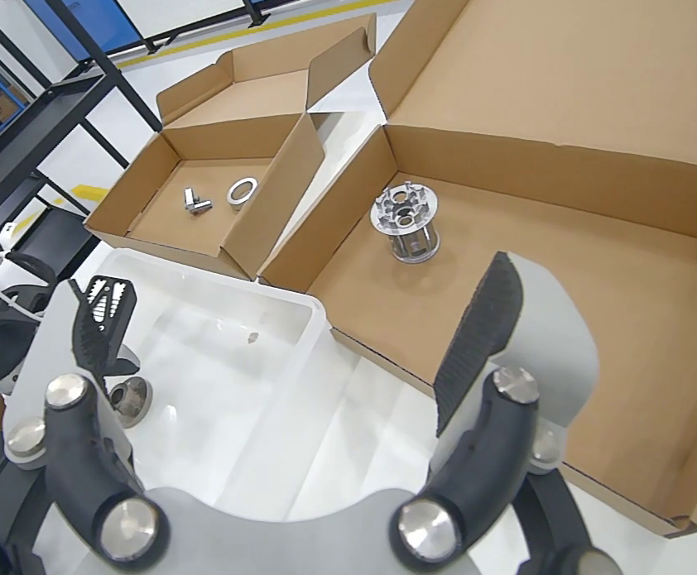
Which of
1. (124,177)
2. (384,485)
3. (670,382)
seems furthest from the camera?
(124,177)

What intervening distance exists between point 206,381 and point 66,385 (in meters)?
0.341

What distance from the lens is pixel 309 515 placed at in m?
0.309

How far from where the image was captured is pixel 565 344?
0.085m

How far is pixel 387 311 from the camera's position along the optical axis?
0.361m

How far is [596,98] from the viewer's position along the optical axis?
0.300 metres

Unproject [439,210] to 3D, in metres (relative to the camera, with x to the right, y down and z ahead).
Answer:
(0.087, -0.072, 0.392)

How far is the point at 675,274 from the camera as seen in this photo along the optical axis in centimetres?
28.8

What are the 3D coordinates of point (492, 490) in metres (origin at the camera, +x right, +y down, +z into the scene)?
(0.023, 0.033, 0.071)

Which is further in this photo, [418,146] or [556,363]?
[418,146]

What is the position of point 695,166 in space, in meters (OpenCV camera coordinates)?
(0.218, -0.074, 0.253)

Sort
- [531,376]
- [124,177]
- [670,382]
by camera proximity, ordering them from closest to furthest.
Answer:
[531,376] < [670,382] < [124,177]

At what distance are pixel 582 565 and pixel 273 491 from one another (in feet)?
0.808

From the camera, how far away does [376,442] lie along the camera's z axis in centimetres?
31.7

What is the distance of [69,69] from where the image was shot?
9.574ft

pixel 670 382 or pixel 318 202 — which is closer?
pixel 670 382

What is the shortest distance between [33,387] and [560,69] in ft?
1.311

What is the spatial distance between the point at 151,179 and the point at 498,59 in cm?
54.2

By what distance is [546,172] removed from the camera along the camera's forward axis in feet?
1.088

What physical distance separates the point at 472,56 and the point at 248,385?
1.241 feet

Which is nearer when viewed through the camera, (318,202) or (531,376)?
(531,376)

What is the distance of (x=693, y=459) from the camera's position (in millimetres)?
237

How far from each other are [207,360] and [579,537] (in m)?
0.381
